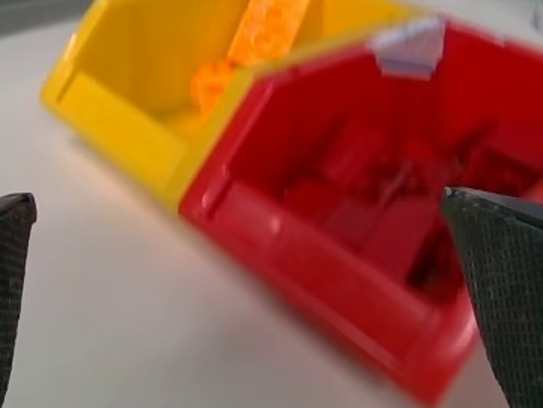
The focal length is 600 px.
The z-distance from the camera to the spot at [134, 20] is 31.0 centimetres.
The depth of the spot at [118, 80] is 31.9 centimetres.
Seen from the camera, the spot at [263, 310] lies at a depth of 23.8 centimetres.
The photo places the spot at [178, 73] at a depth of 35.1 centimetres.
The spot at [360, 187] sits 26.3 centimetres from the camera.
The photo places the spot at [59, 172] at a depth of 29.4 centimetres.
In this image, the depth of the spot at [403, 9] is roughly 33.3 centimetres.
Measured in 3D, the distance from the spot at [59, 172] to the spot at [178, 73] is 10.0 centimetres.
